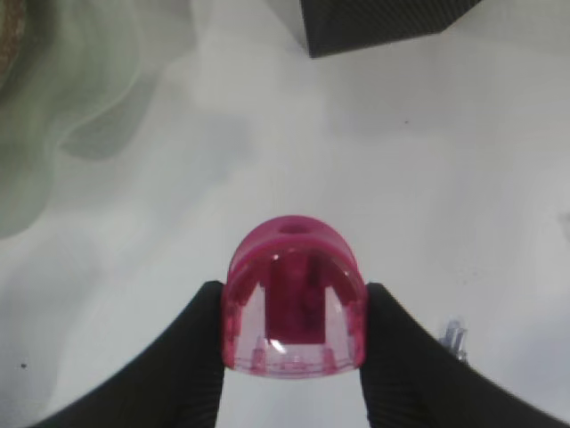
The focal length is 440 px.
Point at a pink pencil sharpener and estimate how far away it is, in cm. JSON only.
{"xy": [296, 296], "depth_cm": 10.3}
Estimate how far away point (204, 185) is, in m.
0.227
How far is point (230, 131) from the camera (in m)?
0.227
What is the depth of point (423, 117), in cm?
23.4
